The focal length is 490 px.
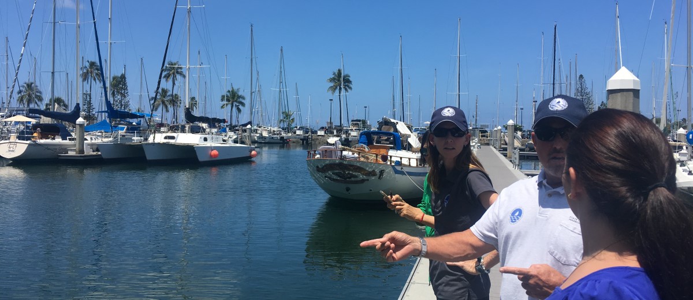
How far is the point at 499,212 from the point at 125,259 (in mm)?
10551

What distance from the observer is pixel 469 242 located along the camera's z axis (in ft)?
7.70

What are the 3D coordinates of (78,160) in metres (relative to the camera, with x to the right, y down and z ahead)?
(-18.81, 0.71, 34.53)

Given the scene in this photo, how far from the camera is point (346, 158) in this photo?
1593cm

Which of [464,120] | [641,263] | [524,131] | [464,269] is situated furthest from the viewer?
[524,131]

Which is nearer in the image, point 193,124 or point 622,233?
point 622,233

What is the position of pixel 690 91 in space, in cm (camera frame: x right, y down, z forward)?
(1657, -282, 2372)

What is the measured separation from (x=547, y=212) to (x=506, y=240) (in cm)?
23

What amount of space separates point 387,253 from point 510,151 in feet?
100

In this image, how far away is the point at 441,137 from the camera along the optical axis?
3359 millimetres

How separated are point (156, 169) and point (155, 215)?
1839 cm

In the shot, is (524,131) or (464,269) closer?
(464,269)

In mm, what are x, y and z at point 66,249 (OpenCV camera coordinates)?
(-6664, 2368, 11703)

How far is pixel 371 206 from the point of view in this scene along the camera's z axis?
17469 mm

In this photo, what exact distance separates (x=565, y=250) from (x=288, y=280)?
822 cm

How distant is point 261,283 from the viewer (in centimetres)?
932

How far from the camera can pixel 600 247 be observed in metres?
1.30

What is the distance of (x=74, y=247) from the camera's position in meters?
11.9

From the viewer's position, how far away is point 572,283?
4.18 feet

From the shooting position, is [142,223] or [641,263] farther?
[142,223]

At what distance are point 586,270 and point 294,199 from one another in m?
19.2

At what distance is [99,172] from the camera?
1189 inches

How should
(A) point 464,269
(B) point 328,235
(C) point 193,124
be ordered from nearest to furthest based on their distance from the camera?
(A) point 464,269
(B) point 328,235
(C) point 193,124
